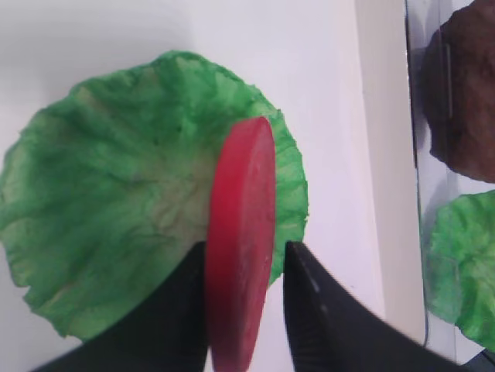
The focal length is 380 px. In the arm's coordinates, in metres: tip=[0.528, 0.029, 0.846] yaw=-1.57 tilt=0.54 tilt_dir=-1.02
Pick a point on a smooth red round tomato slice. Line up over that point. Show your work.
Smooth red round tomato slice: at (238, 249)
Where the gripper would land: (207, 229)
Offset right in the image ≈ -0.018 m (as if seen from straight overhead; perspective puts the point's pixel right of the landing spot)
Offset up in the image ≈ 0.012 m (as if seen from straight overhead; perspective puts the point's pixel below the landing spot)
Image right, in the arm's axes = (cos(yaw), sin(yaw)) = (cos(-1.57), sin(-1.57)) = (0.001, -1.000)
Image up, in the arm's axes = (-sin(yaw), cos(yaw)) = (1.000, 0.001)
Move = offset right * image right + offset up * image up = -0.018 * (0.001, -1.000) + 0.012 * (1.000, 0.001) = (0.012, 0.018) m
Goal = tip + move = (0.528, 0.029) + (0.012, 0.018) = (0.540, 0.047) m
Length of the move = sqrt(0.012^2 + 0.018^2) = 0.022 m
Already lined up (within 0.02 m)? 0.022 >= 0.02, so no
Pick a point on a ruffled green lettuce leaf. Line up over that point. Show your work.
Ruffled green lettuce leaf: at (116, 209)
Where the gripper would land: (207, 229)
Offset right in the image ≈ -0.035 m
Offset up in the image ≈ 0.012 m
Image right, in the arm's axes = (cos(yaw), sin(yaw)) = (cos(-1.57), sin(-1.57)) = (0.001, -1.000)
Image up, in the arm's axes = (-sin(yaw), cos(yaw)) = (1.000, 0.001)
Move = offset right * image right + offset up * image up = -0.035 * (0.001, -1.000) + 0.012 * (1.000, 0.001) = (0.012, 0.035) m
Goal = tip + move = (0.528, 0.029) + (0.012, 0.035) = (0.540, 0.064) m
Length of the move = sqrt(0.012^2 + 0.035^2) = 0.037 m
Already lined up (within 0.02 m)? 0.037 >= 0.02, so no
